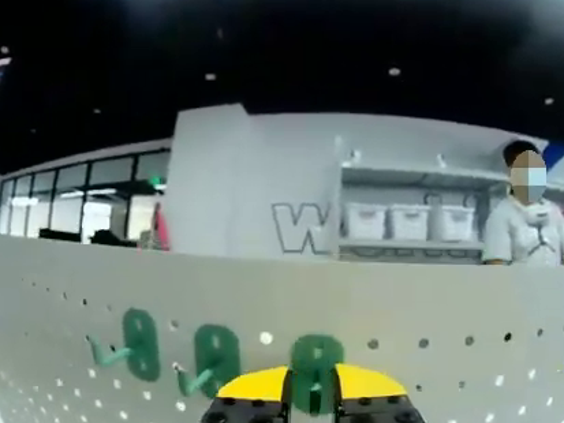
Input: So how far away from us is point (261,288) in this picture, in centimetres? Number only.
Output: 13.5
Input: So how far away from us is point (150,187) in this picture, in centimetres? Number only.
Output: 363.2
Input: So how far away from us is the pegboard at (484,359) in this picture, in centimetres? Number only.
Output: 10.9
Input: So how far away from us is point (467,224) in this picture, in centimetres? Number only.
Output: 181.0
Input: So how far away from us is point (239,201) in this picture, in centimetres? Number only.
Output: 283.4
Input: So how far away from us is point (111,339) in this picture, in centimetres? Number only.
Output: 14.7
